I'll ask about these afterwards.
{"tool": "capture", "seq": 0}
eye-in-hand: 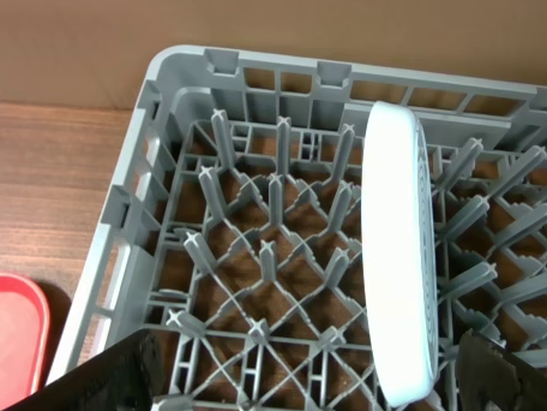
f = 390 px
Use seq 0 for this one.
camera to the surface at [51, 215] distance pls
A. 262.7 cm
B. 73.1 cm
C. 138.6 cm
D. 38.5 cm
D. 38.5 cm
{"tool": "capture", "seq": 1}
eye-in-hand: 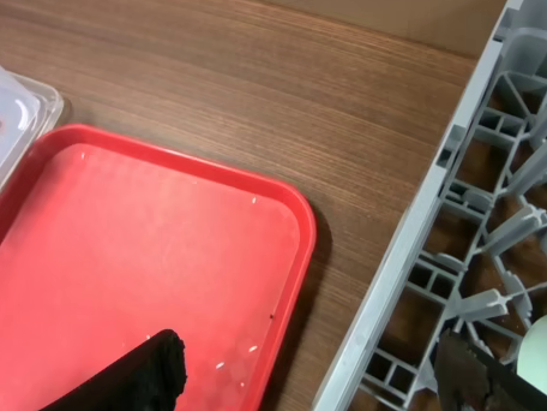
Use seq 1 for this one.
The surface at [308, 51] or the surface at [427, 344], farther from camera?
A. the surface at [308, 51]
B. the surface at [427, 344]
A. the surface at [308, 51]
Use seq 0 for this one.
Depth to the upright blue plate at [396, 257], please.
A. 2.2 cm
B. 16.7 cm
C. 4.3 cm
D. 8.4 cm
B. 16.7 cm
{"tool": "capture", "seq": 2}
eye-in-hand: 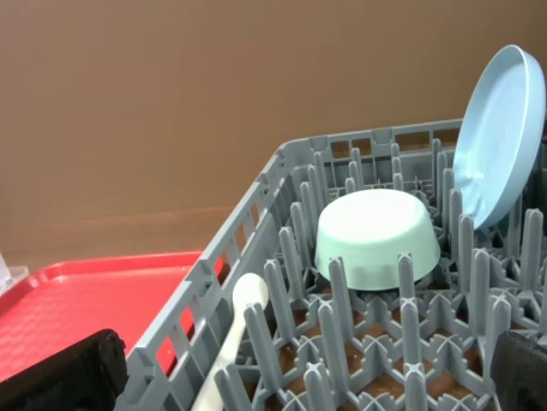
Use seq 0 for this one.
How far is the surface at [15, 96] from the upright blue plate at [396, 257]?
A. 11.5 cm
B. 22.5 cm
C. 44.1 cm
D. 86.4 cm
C. 44.1 cm
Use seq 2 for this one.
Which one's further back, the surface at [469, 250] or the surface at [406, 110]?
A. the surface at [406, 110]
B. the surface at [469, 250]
A. the surface at [406, 110]
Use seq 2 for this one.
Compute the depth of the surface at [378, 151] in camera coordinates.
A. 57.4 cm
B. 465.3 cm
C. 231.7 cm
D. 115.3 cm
A. 57.4 cm
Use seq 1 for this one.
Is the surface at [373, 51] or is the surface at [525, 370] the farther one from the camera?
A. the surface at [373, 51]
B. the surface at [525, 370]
A. the surface at [373, 51]
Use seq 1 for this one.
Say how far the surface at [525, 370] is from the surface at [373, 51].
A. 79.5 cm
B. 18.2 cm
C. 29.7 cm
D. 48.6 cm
C. 29.7 cm
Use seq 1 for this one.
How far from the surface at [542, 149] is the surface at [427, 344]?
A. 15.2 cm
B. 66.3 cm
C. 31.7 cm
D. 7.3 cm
A. 15.2 cm
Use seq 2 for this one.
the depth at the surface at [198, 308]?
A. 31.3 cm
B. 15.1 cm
A. 31.3 cm
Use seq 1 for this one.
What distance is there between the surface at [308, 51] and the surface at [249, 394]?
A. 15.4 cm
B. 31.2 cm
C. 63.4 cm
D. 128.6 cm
B. 31.2 cm
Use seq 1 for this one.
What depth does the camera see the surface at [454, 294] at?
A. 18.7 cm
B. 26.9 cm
B. 26.9 cm
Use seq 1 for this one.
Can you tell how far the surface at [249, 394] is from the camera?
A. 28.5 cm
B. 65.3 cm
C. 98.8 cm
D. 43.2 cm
A. 28.5 cm
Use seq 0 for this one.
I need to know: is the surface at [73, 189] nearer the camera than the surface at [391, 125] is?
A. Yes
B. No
B. No
